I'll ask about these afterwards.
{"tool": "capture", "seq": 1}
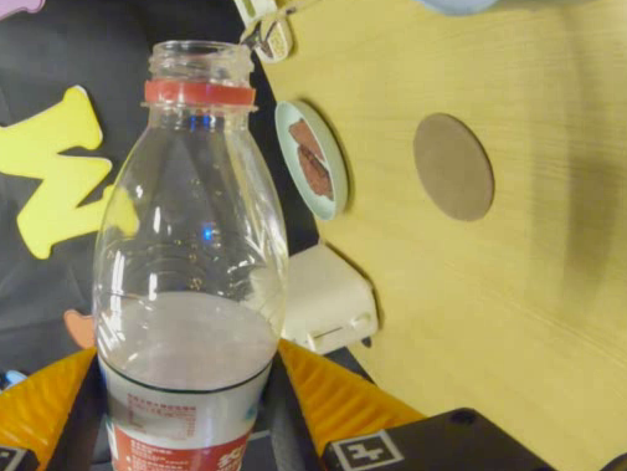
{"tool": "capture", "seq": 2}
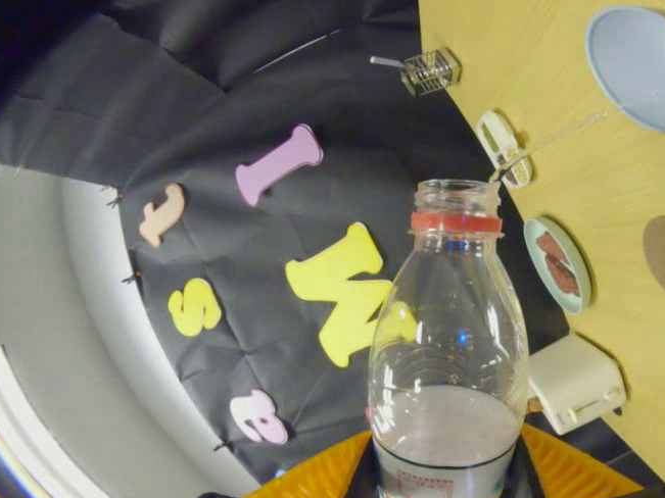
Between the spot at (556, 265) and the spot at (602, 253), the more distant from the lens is the spot at (556, 265).
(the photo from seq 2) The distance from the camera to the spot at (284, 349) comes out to 902 millimetres.
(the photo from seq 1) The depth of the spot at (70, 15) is 587 millimetres.
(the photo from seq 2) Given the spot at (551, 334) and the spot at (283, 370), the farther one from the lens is the spot at (283, 370).
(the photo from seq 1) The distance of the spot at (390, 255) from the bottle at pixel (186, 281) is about 453 millimetres.
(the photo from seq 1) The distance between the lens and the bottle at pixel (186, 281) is 100 millimetres.
